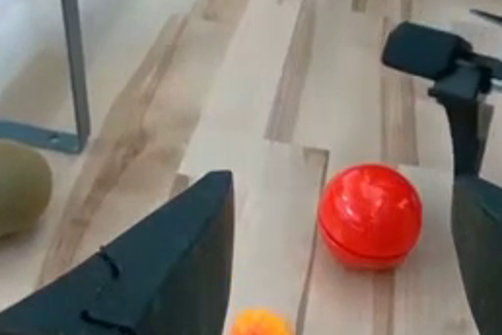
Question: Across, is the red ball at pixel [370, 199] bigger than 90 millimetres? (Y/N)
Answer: N.

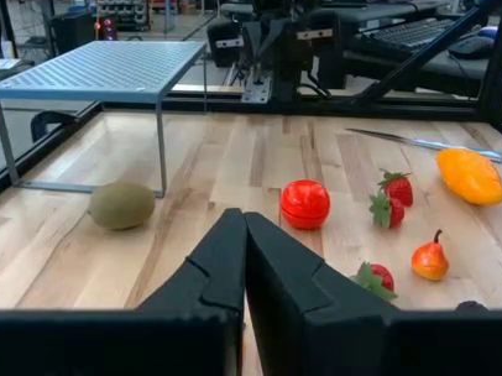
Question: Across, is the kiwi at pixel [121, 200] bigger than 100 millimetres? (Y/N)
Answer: N.

